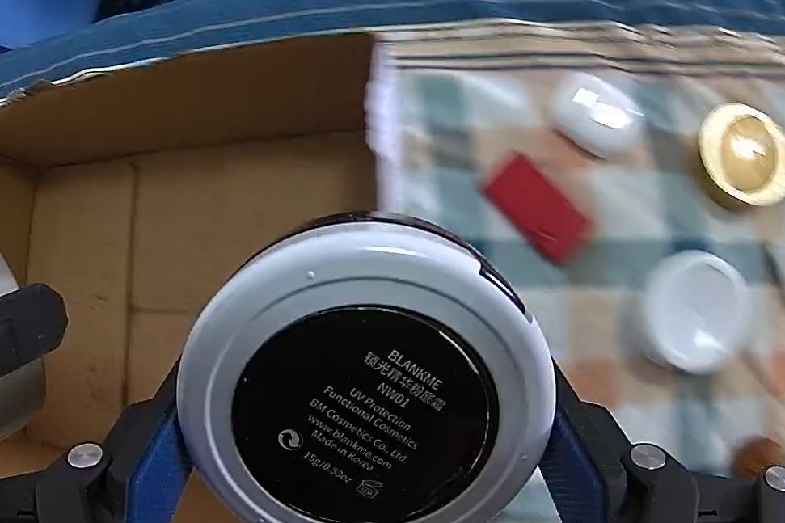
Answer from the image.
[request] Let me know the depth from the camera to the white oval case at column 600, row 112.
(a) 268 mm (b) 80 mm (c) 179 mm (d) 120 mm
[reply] a
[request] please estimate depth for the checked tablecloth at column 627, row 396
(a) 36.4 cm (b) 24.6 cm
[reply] b
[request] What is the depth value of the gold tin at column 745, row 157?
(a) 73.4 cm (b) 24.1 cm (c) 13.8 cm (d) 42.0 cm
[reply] b
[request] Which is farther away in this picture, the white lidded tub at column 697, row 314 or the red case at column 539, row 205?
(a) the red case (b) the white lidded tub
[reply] a
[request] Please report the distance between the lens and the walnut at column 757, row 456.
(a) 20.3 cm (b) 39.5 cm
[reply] a
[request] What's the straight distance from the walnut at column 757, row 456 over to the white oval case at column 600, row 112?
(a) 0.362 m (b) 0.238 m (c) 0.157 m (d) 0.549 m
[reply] b
